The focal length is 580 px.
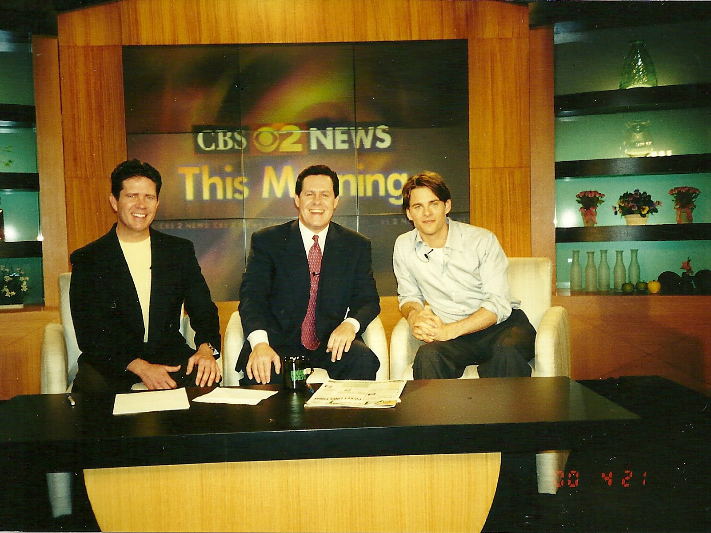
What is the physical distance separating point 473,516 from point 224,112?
2.87m

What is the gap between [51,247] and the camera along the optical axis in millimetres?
3604

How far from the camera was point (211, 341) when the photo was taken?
2.47 metres

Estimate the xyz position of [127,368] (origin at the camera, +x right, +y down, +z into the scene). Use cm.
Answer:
(-91, 41, 233)

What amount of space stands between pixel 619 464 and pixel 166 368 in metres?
1.97

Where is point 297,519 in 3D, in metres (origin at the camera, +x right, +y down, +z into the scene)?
(-0.17, 0.74, 1.69)

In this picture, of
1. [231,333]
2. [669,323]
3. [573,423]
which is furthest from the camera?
[669,323]

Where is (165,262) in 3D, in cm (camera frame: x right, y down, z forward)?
(-82, -2, 251)

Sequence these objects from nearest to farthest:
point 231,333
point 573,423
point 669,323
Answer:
1. point 573,423
2. point 231,333
3. point 669,323

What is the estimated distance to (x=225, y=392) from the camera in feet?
5.96

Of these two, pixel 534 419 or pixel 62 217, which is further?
pixel 62 217

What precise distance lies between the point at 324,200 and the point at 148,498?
1431mm

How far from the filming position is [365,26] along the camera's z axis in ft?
11.8

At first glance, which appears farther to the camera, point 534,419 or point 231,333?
point 231,333

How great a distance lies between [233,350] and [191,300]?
293mm

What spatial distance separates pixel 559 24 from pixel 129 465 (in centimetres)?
356

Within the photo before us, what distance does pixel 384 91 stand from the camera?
146 inches

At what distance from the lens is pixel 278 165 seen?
12.4 feet

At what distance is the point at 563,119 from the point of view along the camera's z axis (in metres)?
3.88

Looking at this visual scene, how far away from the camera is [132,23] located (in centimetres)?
356

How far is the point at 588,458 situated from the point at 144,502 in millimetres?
1877

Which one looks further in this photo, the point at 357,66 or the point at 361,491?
the point at 357,66

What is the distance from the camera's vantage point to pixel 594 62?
12.9 feet
